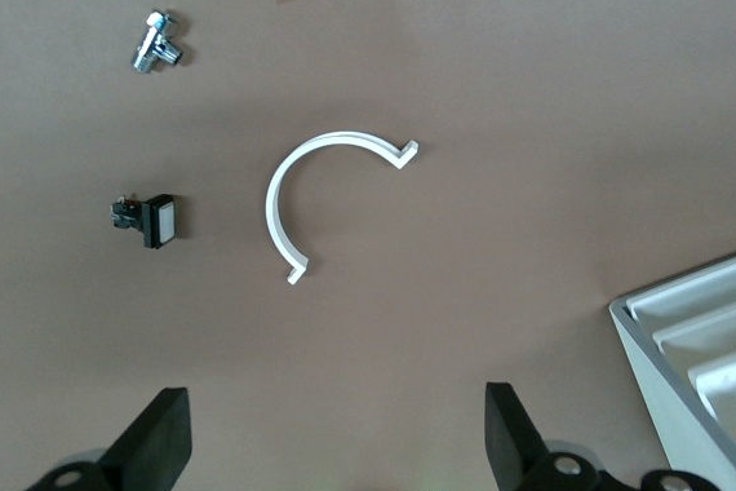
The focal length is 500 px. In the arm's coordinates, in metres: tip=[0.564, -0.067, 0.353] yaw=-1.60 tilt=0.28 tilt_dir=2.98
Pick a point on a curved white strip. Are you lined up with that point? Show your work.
Curved white strip: at (355, 138)
Going straight down, the gripper lands at: (373, 143)
Gap right in the image ≈ -0.017 m
Gap up in the image ≈ 0.005 m
Image right, in the arm's axes = (cos(yaw), sin(yaw)) = (cos(-1.60), sin(-1.60)) = (-0.029, -1.000)
Image up, in the arm's axes = (-sin(yaw), cos(yaw)) = (1.000, -0.029)
Move = gap right × image right + gap up × image up = -0.017 × (-0.029, -1.000) + 0.005 × (1.000, -0.029) = (0.005, 0.017) m
Target = tip + move = (0.564, -0.067) + (0.005, 0.017) = (0.569, -0.050) m
Length of the move = √(0.005² + 0.017²) = 0.018 m
Lined up (within 0.02 m)? 0.018 < 0.02, so yes
